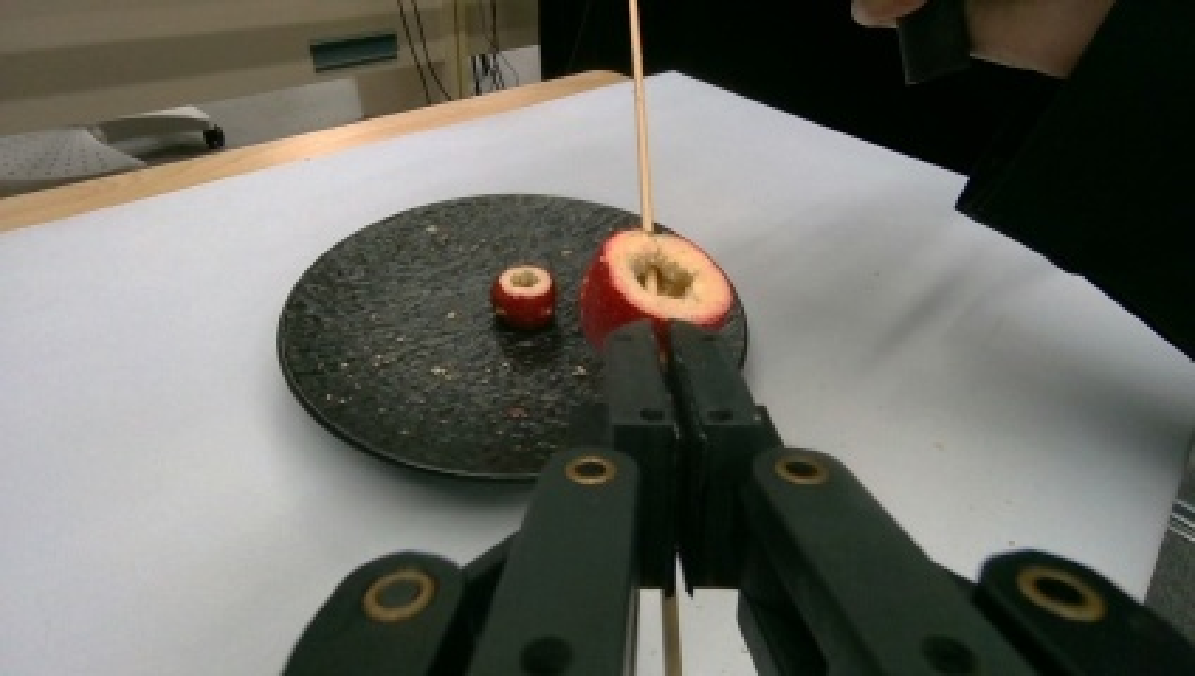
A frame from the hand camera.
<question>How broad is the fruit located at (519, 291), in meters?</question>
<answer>Approximately 0.028 meters.</answer>
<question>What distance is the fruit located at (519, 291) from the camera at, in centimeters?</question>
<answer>I'd say 27.9 centimeters.</answer>
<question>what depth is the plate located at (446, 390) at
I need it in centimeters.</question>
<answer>25.2 centimeters from the camera.</answer>
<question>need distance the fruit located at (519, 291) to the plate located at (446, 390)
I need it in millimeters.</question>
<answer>I'd say 57 millimeters.</answer>
